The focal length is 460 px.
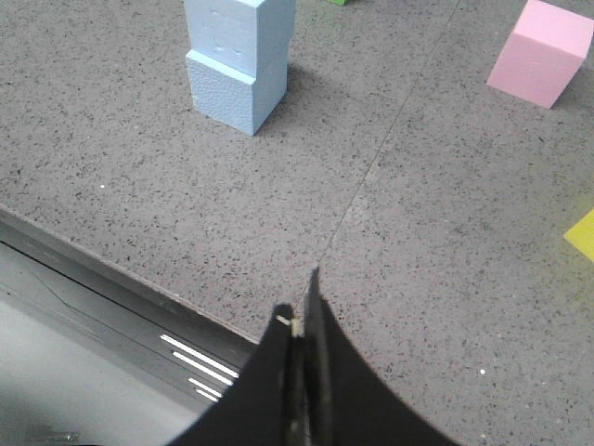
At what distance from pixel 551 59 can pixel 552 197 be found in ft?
0.397

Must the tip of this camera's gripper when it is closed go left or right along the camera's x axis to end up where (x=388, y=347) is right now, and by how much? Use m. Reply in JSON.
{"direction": "right", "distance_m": 0.059}

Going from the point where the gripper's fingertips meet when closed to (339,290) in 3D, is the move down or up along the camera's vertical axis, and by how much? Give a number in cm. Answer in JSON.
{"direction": "down", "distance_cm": 2.3}

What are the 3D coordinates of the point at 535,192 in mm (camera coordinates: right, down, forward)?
(198, -16, 379)

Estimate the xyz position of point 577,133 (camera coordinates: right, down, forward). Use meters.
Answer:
(0.257, -0.071, 0.417)

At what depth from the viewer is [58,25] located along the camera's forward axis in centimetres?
45.1

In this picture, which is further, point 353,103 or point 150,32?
point 150,32

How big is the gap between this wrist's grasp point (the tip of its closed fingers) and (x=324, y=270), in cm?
21.5

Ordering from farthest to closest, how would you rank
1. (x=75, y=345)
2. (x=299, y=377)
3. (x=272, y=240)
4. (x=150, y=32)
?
1. (x=75, y=345)
2. (x=150, y=32)
3. (x=272, y=240)
4. (x=299, y=377)

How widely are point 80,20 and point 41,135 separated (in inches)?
5.83

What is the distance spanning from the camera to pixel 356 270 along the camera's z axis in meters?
0.332

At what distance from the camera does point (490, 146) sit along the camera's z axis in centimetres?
40.3

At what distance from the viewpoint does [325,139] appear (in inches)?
15.59

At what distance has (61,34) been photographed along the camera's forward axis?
0.444 m

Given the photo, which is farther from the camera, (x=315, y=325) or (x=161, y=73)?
(x=161, y=73)

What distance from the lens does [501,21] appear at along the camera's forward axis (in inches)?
19.61

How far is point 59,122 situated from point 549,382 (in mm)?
417

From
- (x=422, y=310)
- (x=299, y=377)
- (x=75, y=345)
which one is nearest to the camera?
(x=299, y=377)

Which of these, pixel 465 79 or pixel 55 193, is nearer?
pixel 55 193

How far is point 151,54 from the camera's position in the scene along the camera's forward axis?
0.438 metres

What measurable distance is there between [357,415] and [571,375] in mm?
301

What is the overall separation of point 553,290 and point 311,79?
10.61 inches

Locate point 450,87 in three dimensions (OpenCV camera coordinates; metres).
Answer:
(0.149, -0.119, 0.439)

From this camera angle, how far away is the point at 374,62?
0.452 metres

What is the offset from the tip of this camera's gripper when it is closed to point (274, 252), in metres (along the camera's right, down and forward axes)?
(-0.018, -0.002, 0.220)

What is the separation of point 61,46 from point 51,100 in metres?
0.070

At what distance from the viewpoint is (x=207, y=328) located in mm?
324
